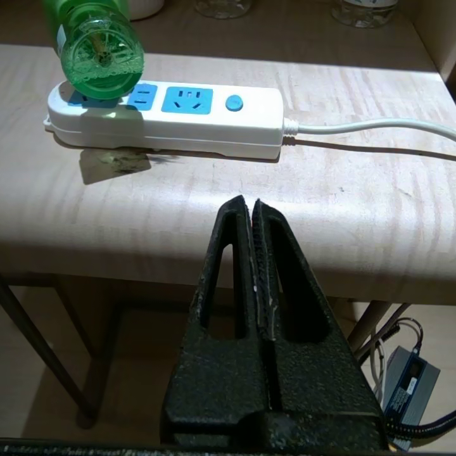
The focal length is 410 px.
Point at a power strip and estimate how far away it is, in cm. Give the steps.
Location: (202, 118)
Edges: (48, 109), (283, 124)
Apparent size = sqrt((283 - 48)^2 + (124 - 109)^2) = 235 px
Real size: about 17.0 cm
Distance = focal length * real size / apparent size = 410 * 17.0 / 235 = 29.7 cm
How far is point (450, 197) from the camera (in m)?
0.288
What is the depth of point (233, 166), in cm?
30.3
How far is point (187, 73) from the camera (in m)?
0.391
